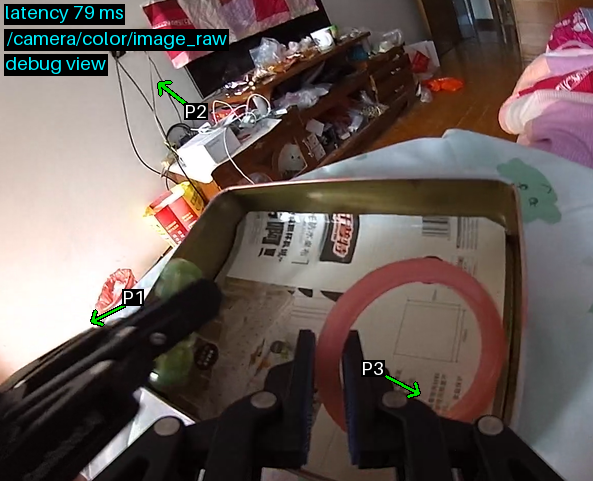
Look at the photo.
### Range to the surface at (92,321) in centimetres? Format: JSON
{"estimate_cm": 125.8}

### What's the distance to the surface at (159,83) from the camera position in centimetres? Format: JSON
{"estimate_cm": 118.3}

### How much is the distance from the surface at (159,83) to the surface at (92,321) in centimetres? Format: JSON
{"estimate_cm": 114.8}

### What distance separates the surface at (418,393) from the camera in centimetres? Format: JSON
{"estimate_cm": 11.9}

